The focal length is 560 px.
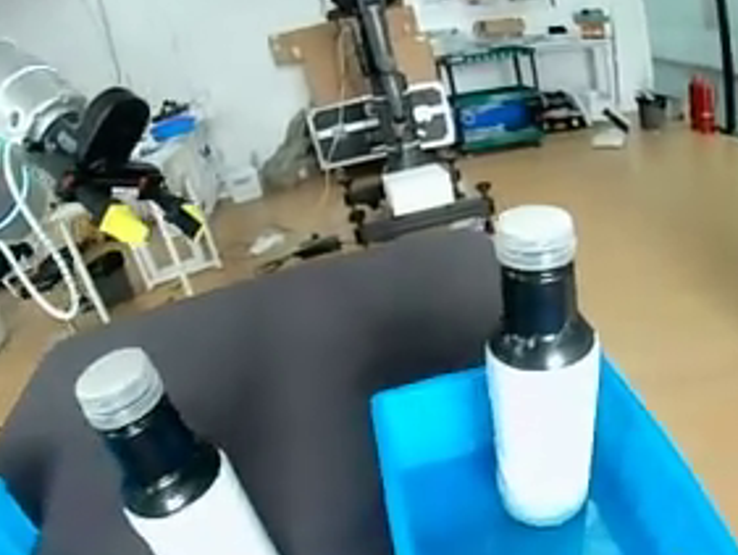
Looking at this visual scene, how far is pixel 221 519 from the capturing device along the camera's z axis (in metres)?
0.257

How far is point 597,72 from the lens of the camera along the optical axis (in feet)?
14.012

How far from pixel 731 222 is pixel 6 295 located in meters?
4.851

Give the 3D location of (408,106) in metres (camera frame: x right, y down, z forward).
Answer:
(0.184, -0.818, 2.555)

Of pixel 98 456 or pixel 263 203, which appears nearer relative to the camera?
pixel 98 456

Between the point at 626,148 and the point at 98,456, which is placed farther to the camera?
the point at 626,148

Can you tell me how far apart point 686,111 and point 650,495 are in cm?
465.8

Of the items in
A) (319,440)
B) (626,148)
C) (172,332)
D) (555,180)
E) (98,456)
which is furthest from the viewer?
(626,148)

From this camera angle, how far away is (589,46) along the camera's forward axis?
4.139 m

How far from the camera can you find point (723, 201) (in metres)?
2.534

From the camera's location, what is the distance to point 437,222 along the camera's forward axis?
259.2 centimetres

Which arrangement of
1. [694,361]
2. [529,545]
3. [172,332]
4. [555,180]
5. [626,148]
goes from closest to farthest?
[529,545]
[172,332]
[694,361]
[555,180]
[626,148]

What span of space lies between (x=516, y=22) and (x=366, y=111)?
162.3 centimetres

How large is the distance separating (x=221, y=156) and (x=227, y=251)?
1349 millimetres

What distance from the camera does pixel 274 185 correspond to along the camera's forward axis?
4.151 meters

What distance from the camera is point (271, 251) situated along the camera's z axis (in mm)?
3030

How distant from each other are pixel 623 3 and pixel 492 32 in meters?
1.289

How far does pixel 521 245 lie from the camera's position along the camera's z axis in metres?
0.258

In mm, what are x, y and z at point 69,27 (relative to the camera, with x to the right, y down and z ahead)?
(-2301, -2117, 3650)

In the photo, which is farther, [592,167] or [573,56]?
[573,56]

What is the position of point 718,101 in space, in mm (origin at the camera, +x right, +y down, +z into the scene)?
(2656, -1516, 3564)

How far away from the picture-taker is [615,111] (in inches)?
167.40

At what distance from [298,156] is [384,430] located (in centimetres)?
390.2
